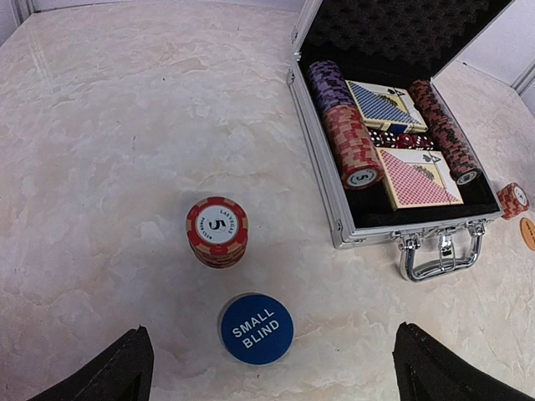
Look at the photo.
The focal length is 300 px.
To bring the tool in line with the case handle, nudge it right.
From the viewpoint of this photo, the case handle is 0.226 m away.
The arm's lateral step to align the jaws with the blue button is 0.008 m left.
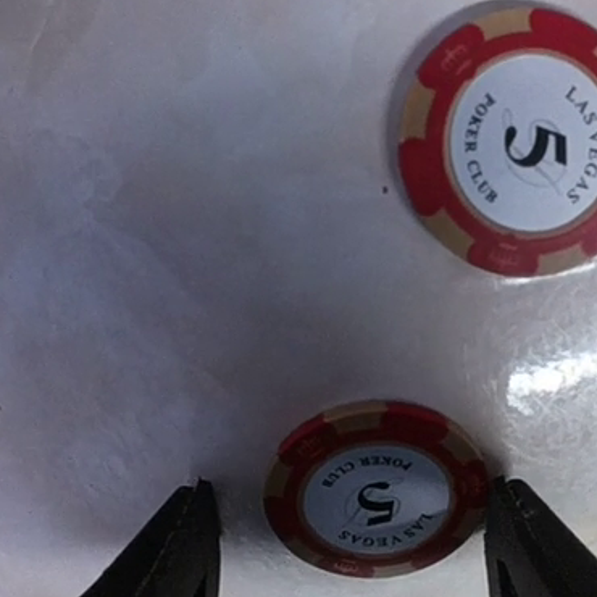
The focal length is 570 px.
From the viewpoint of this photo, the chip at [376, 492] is 0.091 m away.
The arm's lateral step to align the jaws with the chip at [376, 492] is 0.004 m right.
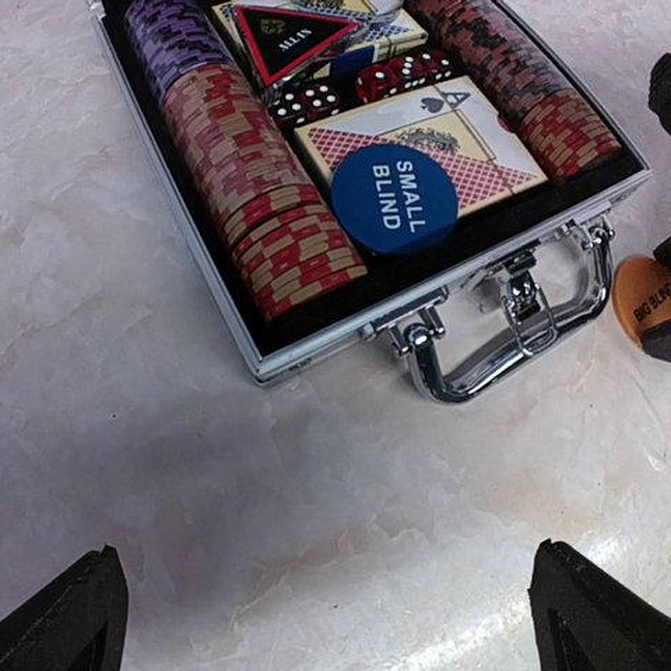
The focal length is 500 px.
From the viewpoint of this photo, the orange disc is 0.203 m away.
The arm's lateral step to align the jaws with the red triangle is 0.006 m right.
